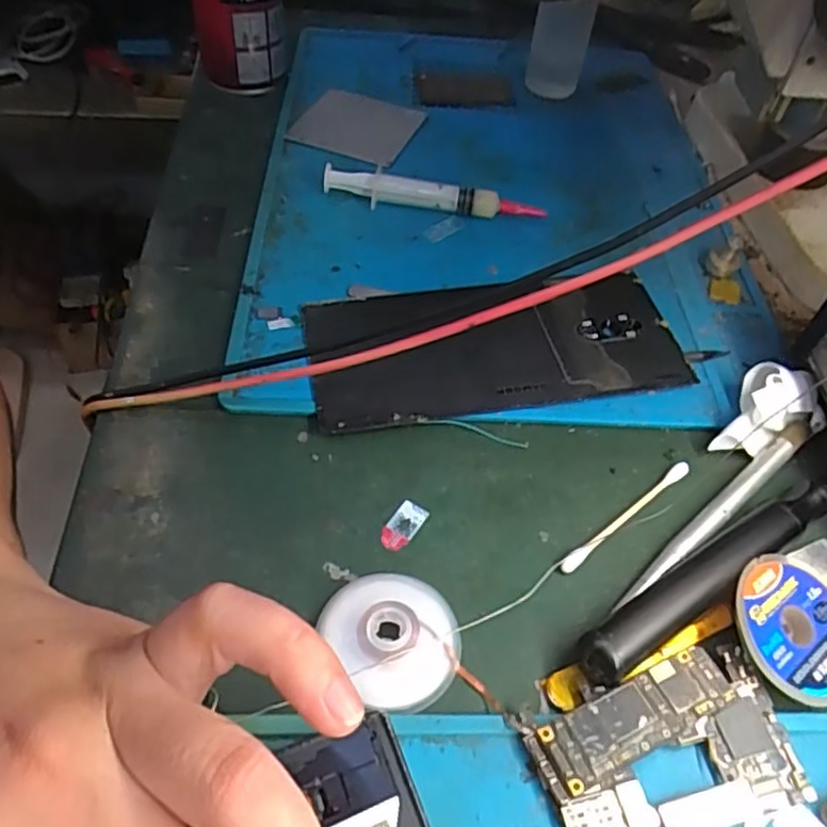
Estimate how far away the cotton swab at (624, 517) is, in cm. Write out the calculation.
Opposite edges: (560, 572), (687, 462)
Physical size ≈ 6.2 cm
Size in pixels = sqrt((687 - 560)^2 + (572 - 462)^2) = 168 px
Focal length ≈ 690 px
Distance = focal length * physical size / size in pixels = 690 * 6.2 / 168 = 25.5 cm
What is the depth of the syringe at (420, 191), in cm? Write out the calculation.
Opposite edges: (322, 179), (546, 216)
Physical size ≈ 11.7 cm
Size in pixels = sqrt((546 - 322)^2 + (216 - 179)^2) = 227 px
Distance = focal length * physical size / size in pixels = 690 * 11.7 / 227 = 35.6 cm
